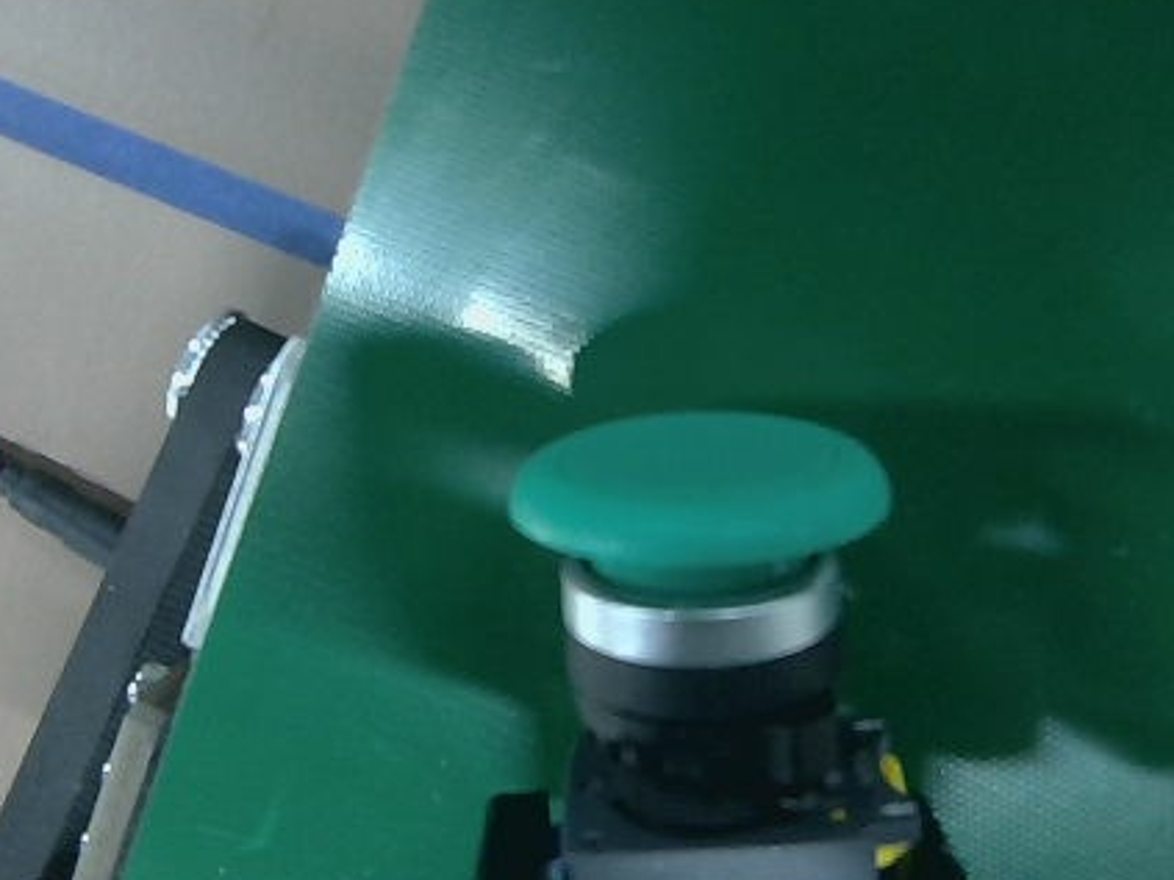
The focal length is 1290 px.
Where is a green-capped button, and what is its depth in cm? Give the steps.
Position in the image: (703, 501)
Edge pixels: (512, 503), (889, 503)
Apparent size = 889 - 512 = 377 px
Actual size ≈ 4.0 cm
Distance from the camera = focal length × actual size / apparent size = 1290 × 4.0 / 377 = 13.7 cm
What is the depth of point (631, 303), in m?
0.152
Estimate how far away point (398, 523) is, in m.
0.166
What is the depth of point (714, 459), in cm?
13.9
